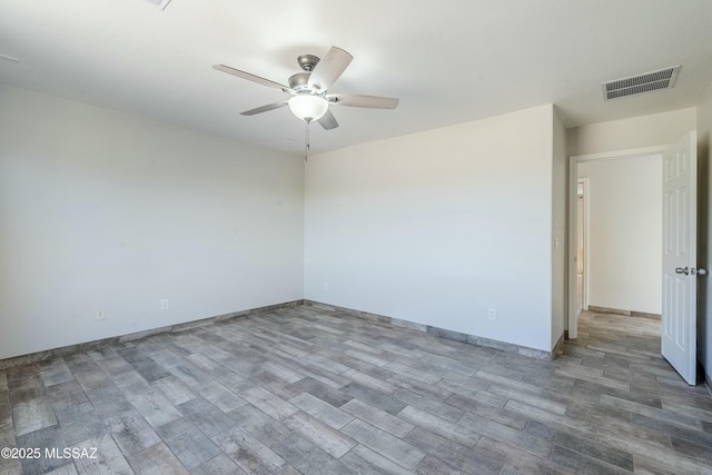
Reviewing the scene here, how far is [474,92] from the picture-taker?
297cm

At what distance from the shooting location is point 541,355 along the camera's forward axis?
3.28 meters

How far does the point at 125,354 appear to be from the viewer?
3314 millimetres

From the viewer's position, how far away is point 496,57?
237 centimetres

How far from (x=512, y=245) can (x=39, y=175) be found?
4783 mm

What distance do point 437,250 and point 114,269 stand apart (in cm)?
373

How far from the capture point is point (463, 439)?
2.00 meters

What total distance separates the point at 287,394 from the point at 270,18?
2.62 meters

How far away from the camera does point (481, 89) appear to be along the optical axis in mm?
2908

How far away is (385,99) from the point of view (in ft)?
7.67

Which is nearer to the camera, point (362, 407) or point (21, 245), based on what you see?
point (362, 407)

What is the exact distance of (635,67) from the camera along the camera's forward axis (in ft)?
8.05

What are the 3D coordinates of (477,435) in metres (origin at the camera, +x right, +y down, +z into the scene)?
(0.77, 1.25, 2.05)

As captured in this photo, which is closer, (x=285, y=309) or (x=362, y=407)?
(x=362, y=407)

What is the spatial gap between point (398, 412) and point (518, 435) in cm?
77

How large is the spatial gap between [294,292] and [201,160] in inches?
98.8

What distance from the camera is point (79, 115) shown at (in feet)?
11.0

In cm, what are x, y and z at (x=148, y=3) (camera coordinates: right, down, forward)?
(-118, -133, 185)

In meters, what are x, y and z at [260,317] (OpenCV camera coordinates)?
(-1.41, 1.18, 4.80)

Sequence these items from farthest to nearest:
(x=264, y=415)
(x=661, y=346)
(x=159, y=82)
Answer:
(x=661, y=346)
(x=159, y=82)
(x=264, y=415)

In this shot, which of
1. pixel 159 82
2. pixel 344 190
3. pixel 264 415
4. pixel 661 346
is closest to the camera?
pixel 264 415

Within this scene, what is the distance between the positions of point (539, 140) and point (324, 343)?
3.15 m
